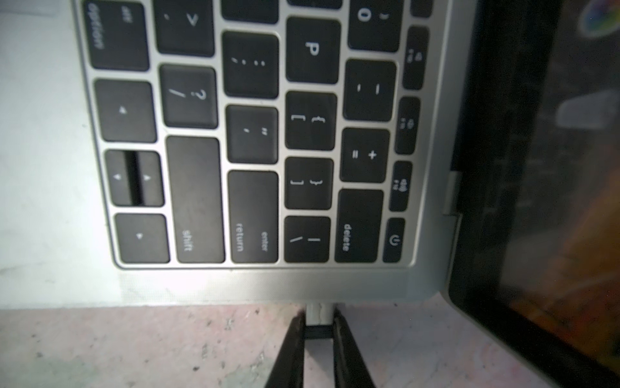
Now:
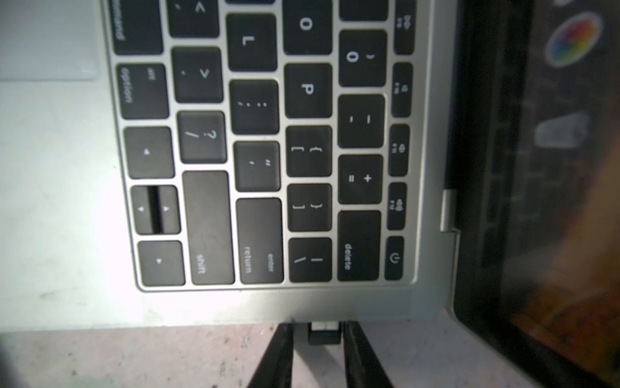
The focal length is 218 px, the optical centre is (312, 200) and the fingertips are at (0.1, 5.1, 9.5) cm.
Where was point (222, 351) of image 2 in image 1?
[204, 333]
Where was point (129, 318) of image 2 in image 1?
[106, 297]
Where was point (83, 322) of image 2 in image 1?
[53, 301]
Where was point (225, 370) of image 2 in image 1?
[208, 352]
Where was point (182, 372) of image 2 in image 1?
[161, 354]
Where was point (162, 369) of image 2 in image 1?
[139, 351]
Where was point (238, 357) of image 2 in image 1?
[221, 339]
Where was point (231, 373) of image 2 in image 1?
[213, 355]
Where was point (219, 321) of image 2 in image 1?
[207, 301]
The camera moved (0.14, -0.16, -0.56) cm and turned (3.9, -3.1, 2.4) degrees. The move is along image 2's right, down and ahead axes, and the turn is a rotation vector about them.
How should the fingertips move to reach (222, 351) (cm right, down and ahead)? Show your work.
Match in image 1: (204, 333)
Lens distortion: small
With the camera's turn undone = (204, 333) rotated by (-3.9, 3.1, -2.4) degrees = (220, 355)
Parallax in y = 355 − 351 = 4 px, too small to triangulate
Estimated depth ≈ 9.8 cm
Right of the camera ≈ -4.1 cm
Down from the camera ≈ 6.3 cm
Offset = (right, down, depth) − fingertips = (-4.1, 6.3, 9.8) − (0.1, 5.1, 9.5) = (-4.2, 1.2, 0.3) cm
Would closing now pinch that exact spot? maybe
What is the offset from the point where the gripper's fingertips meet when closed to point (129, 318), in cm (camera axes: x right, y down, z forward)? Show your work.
Match in image 1: (106, 297)
Lens distortion: small
With the camera's turn undone = (106, 297) rotated by (-3.9, 3.1, -2.4) degrees = (125, 318)
Parallax in x = 125 − 129 = -4 px, too small to triangulate
Estimated depth ≈ 8.8 cm
Right of the camera ≈ -7.4 cm
Down from the camera ≈ 4.4 cm
Offset = (right, down, depth) − fingertips = (-7.4, 4.4, 8.8) − (0.1, 5.1, 9.5) = (-7.5, -0.7, -0.7) cm
Would closing now pinch that exact spot? no
